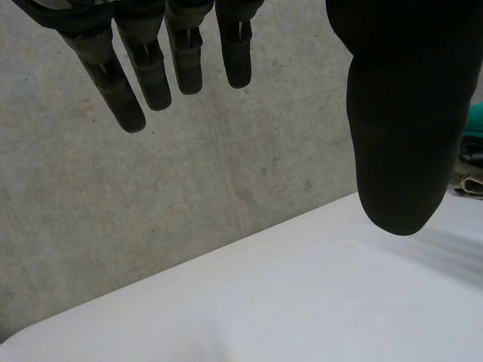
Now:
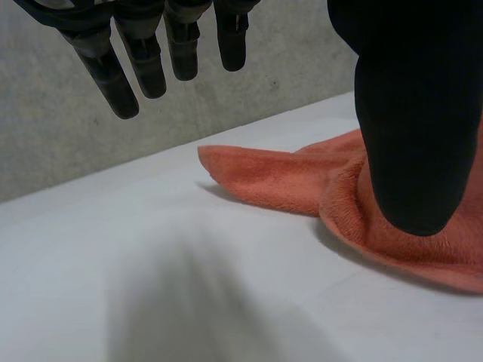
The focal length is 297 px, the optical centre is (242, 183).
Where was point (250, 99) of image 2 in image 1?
[286, 198]
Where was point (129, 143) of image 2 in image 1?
[179, 247]
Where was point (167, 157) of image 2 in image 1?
[213, 262]
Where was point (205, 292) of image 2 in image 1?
out of view
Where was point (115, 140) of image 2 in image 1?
[167, 245]
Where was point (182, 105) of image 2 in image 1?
[225, 210]
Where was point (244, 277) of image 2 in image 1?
out of view
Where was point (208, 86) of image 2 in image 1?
[248, 192]
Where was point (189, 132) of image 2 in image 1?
[231, 233]
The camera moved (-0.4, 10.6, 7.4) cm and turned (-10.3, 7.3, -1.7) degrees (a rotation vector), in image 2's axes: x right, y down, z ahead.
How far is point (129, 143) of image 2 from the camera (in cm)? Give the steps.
In image 1: (179, 247)
Lens distortion: small
Without the rotation = (179, 247) rotated by (10.3, -7.3, 1.7) degrees = (139, 191)
Disparity in y = 191 − 143 = 48 px
Pixels from centre = 191 − 183 = 8 px
Depth = (focal length × move down − pixels from centre × move ahead) / disparity = (297 × 10.6 − 8 × 7.4) / 48 = (3148.2 − 59.2) / 48 = 3089 / 48 = 64.4 cm
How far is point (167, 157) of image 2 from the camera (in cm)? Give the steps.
In image 1: (213, 262)
Lens distortion: small
Without the rotation = (213, 262) rotated by (10.3, -7.3, 1.7) degrees = (174, 206)
Disparity in y = 206 − 157 = 49 px
Pixels from centre = 206 − 183 = 23 px
Depth = (focal length × move down − pixels from centre × move ahead) / disparity = (297 × 10.6 − 23 × 7.4) / 49 = (3148.2 − 170.2) / 49 = 2978 / 49 = 60.8 cm
